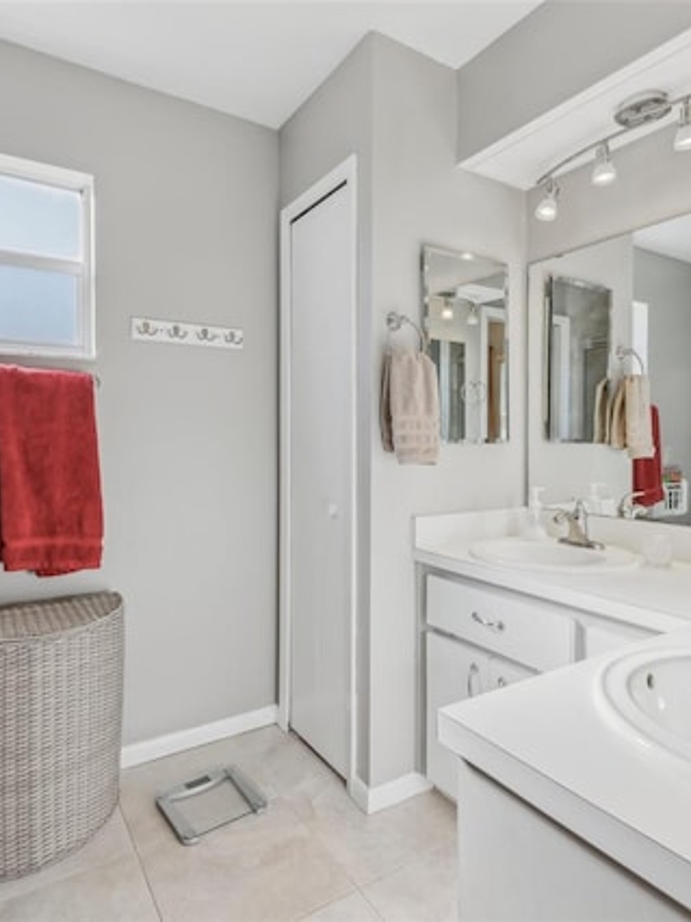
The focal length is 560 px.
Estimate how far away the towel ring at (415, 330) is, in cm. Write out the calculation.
Edge pixels: (384, 320), (429, 340)
Actual size ≈ 16.4 cm
Apparent size = √((429 - 384)² + (340 - 320)²) = 49 px
Distance = focal length × actual size / apparent size = 560 × 16.4 / 49 = 187.4 cm
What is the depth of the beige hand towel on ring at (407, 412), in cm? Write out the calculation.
Edge pixels: (409, 346), (408, 463)
Actual size ≈ 38.2 cm
Apparent size = √((409 - 408)² + (463 - 346)²) = 117 px
Distance = focal length × actual size / apparent size = 560 × 38.2 / 117 = 182.8 cm
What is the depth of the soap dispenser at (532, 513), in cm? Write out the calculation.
Edge pixels: (534, 486), (533, 540)
Actual size ≈ 20.0 cm
Apparent size = √((534 - 533)² + (540 - 486)²) = 54 px
Distance = focal length × actual size / apparent size = 560 × 20.0 / 54 = 207.4 cm
